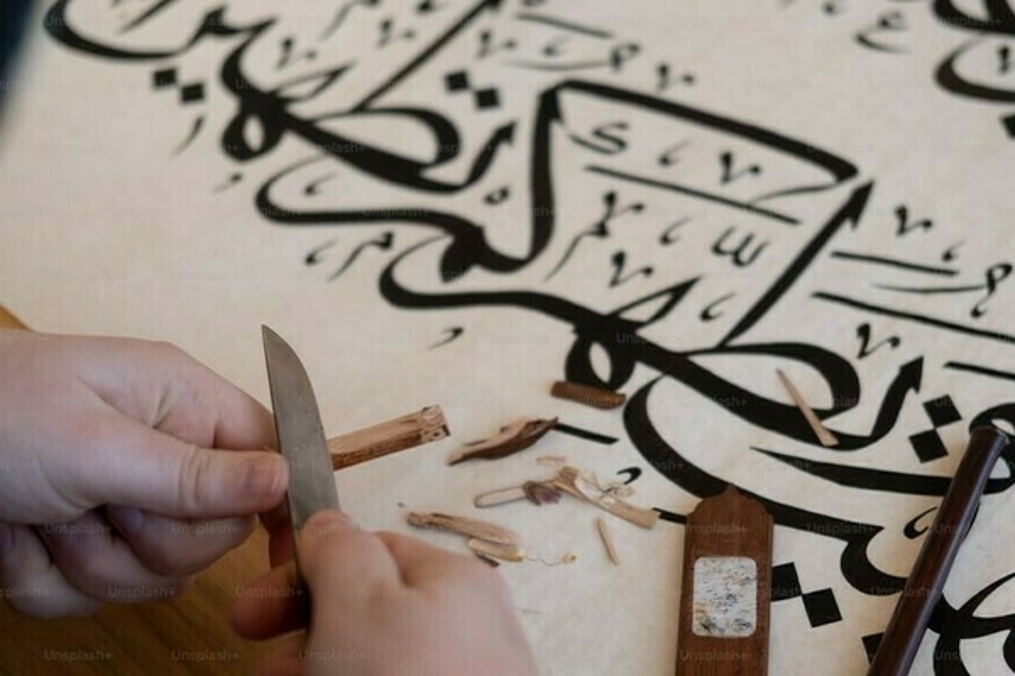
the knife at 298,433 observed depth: 58.3 centimeters
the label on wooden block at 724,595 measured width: 1.9 centimeters
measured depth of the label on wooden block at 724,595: 61.2 centimeters
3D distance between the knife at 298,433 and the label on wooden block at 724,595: 14.2 centimeters
